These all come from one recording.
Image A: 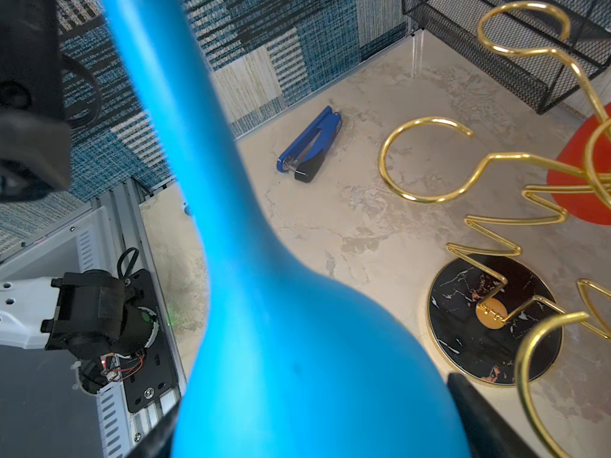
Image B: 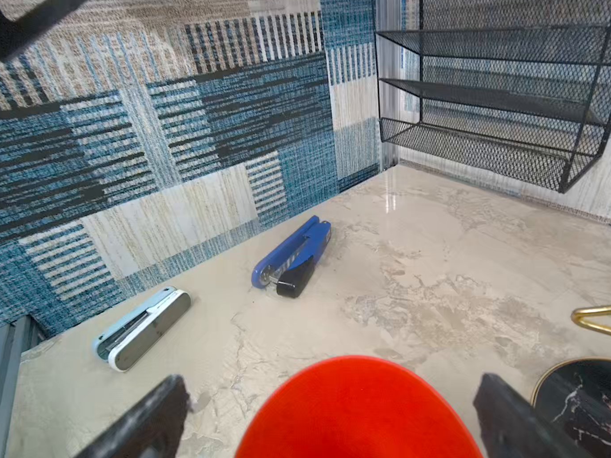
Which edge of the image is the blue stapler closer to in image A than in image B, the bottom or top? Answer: top
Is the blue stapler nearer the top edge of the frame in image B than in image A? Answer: no
